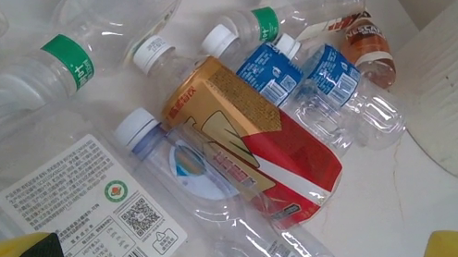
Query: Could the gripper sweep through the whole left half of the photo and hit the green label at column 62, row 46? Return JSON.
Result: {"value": "yes"}
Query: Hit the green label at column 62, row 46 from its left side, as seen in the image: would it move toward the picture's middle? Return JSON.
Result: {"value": "yes"}
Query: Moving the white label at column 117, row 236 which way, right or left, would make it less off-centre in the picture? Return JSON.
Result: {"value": "right"}
